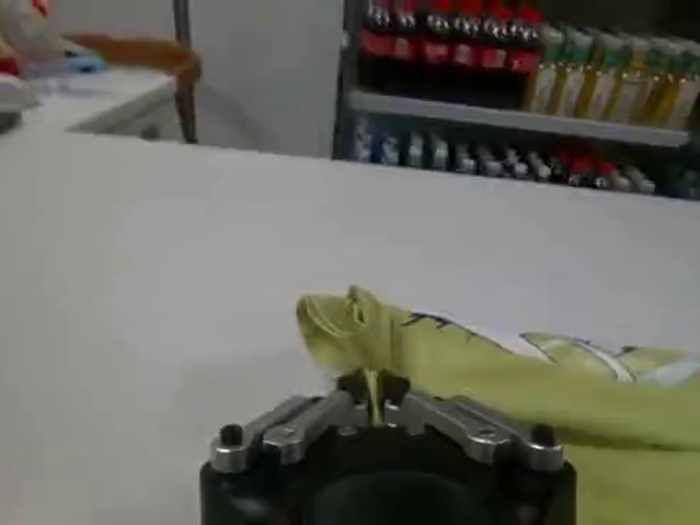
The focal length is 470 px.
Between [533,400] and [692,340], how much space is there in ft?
0.541

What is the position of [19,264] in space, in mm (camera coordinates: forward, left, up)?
(331, 237, -1)

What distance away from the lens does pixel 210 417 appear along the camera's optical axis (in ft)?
0.773

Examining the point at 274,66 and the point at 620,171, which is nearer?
the point at 620,171

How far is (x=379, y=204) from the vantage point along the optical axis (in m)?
0.480

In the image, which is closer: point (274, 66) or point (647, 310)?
point (647, 310)

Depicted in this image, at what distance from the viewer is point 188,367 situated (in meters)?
0.263

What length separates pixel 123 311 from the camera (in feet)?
0.979

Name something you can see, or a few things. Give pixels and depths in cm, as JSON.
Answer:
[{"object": "shirt", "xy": [570, 407], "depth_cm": 25.2}]

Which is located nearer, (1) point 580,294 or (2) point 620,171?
(1) point 580,294

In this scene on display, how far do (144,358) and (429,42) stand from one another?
1141 mm

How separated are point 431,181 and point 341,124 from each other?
69.4 centimetres

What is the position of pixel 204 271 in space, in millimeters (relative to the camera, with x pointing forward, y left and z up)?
(346, 108, -7)

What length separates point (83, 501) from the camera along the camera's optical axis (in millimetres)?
191

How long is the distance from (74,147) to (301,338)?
421mm

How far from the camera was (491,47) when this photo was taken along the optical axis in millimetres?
1175

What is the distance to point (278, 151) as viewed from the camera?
1.930 m

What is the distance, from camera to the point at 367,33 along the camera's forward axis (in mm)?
1195
